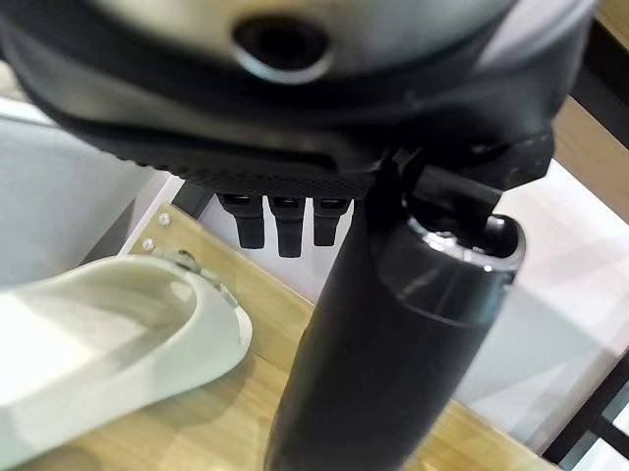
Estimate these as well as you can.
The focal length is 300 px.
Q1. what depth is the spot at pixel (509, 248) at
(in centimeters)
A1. Around 6.1 cm.

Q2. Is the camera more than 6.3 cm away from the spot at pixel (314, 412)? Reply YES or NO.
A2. YES.

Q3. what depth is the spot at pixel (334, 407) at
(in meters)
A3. Around 0.075 m.

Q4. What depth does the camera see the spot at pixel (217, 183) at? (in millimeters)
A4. Around 73 mm.

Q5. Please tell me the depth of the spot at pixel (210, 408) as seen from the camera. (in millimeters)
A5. Around 194 mm.

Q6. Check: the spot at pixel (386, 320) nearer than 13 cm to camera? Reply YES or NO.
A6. YES.

